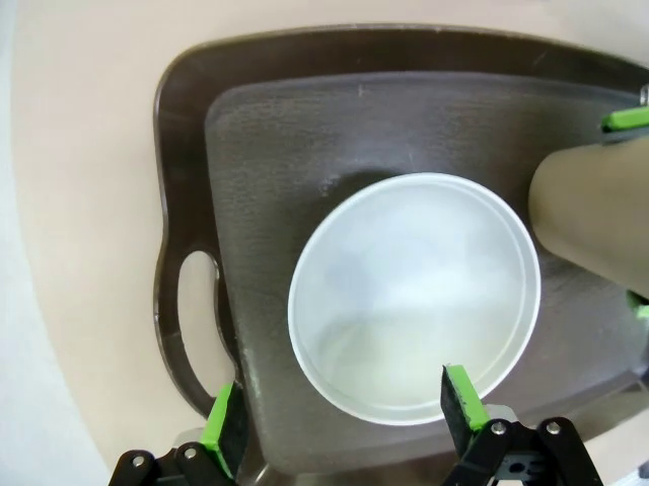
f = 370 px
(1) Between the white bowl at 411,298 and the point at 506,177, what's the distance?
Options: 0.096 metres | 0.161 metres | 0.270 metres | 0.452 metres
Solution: 0.096 metres
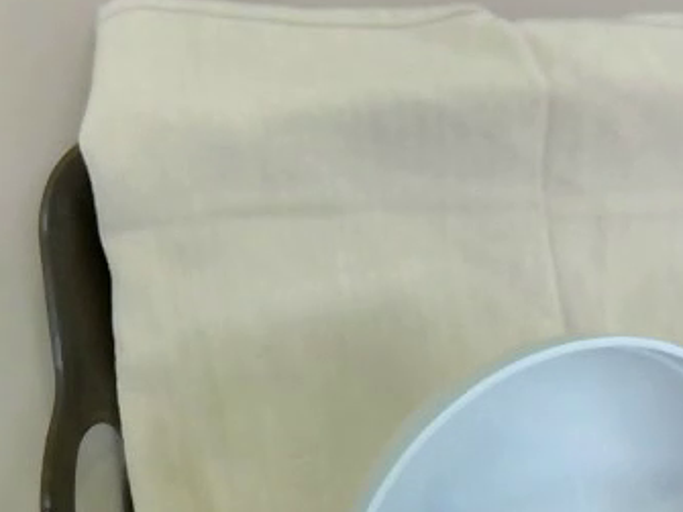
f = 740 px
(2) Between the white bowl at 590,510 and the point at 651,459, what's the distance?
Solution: 0.019 metres.
